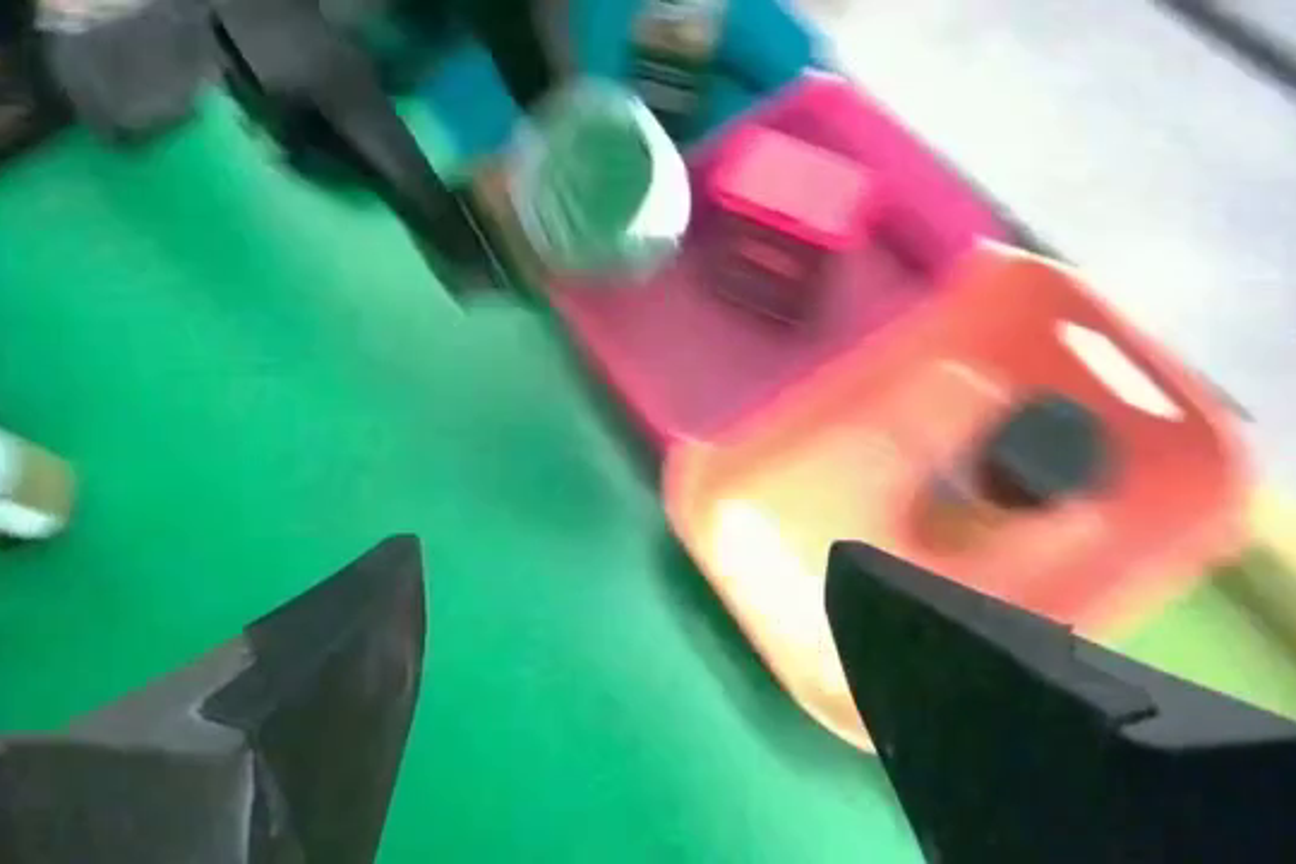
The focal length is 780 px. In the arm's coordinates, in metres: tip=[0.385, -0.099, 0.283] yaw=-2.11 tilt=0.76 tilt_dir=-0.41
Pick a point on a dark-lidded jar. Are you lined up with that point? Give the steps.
Dark-lidded jar: at (1042, 442)
Where the gripper would land if lowered straight down: (655, 703)
Offset right in the picture ≈ 0.144 m
Offset up in the picture ≈ 0.080 m
Picture right, in the arm's axes = (cos(yaw), sin(yaw)) = (cos(-2.11), sin(-2.11)) = (-0.513, -0.858)
Picture up, in the arm's axes = (-sin(yaw), cos(yaw)) = (0.858, -0.513)
Move = offset right × picture right + offset up × picture up = 0.144 × (-0.513, -0.858) + 0.080 × (0.858, -0.513) = (-0.005, -0.165) m
Target = tip + move = (0.385, -0.099) + (-0.005, -0.165) = (0.380, -0.264) m
Distance to move = √((-0.005)² + (-0.165)²) = 0.165 m
Lined up (within 0.02 m)? 0.165 ≥ 0.02, so no
